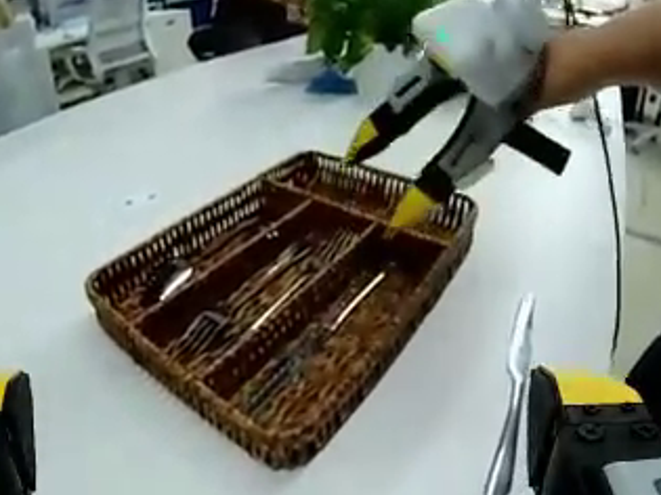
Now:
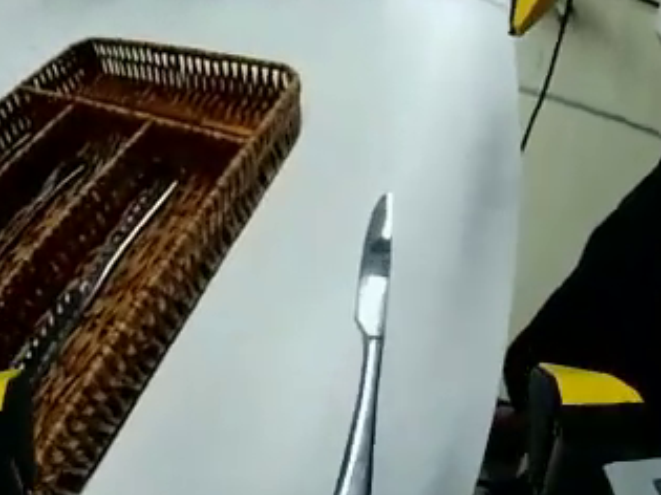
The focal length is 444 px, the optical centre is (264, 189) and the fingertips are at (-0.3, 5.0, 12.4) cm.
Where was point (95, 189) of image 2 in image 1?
[336, 263]
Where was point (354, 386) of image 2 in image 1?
[504, 408]
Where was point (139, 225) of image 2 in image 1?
[362, 293]
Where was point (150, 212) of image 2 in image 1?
[369, 286]
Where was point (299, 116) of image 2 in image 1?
[472, 235]
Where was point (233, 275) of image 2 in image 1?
[425, 338]
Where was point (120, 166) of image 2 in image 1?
[355, 250]
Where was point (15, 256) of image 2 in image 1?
[261, 301]
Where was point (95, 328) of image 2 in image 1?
[331, 356]
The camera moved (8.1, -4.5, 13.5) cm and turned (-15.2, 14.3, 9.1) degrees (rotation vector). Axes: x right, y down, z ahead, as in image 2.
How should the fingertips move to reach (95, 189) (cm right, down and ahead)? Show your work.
Match in image 1: (336, 263)
Lens distortion: too large to triangulate
Estimated depth ~ 28.0 cm
Right of the camera ~ -11.3 cm
Down from the camera ~ 0.0 cm
From the fingertips = (right, down, depth) - fingertips = (-11.3, 0.0, 28.0) - (-0.3, 5.0, 12.4) = (-11.0, -5.0, 15.6) cm
Is that point where the fingertips would close? no
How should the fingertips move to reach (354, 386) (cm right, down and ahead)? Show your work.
Match in image 1: (504, 408)
Lens distortion: too large to triangulate
Estimated depth ~ 22.1 cm
Right of the camera ~ 4.8 cm
Down from the camera ~ 10.7 cm
From the fingertips = (right, down, depth) - fingertips = (4.8, 10.7, 22.1) - (-0.3, 5.0, 12.4) = (5.1, 5.7, 9.7) cm
Is that point where the fingertips would close? no
